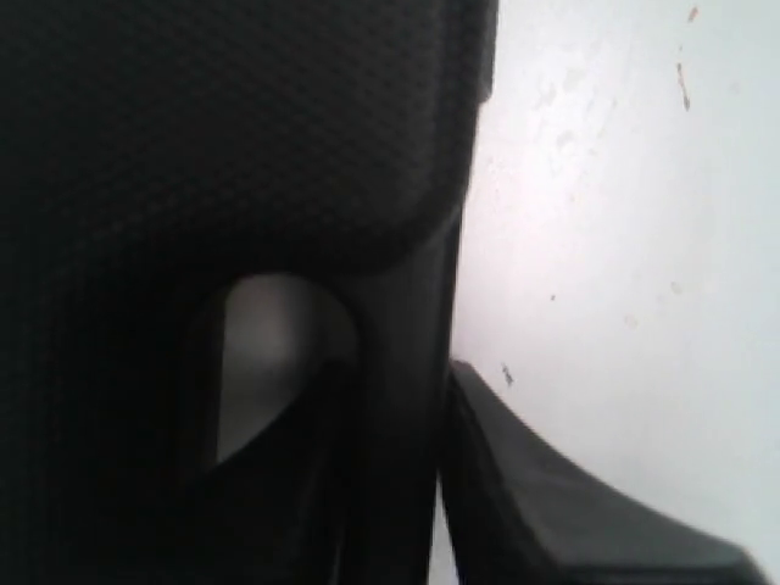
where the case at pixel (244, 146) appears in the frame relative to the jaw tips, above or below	above
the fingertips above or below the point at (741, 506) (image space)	above
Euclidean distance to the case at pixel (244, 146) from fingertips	7 centimetres
